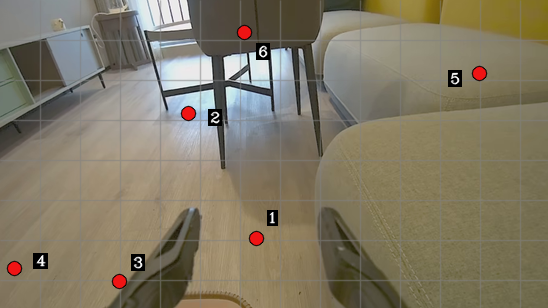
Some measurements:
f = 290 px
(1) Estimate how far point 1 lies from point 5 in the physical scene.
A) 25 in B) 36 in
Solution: A) 25 in
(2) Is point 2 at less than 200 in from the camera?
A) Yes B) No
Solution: A) Yes
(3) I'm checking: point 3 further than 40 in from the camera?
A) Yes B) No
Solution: B) No
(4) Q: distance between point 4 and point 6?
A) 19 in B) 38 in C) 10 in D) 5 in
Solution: B) 38 in
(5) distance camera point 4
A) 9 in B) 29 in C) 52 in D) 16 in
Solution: B) 29 in
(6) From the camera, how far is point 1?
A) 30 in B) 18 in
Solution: A) 30 in
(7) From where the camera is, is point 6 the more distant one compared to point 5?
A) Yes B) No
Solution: A) Yes
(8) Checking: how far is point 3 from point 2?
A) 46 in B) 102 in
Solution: A) 46 in
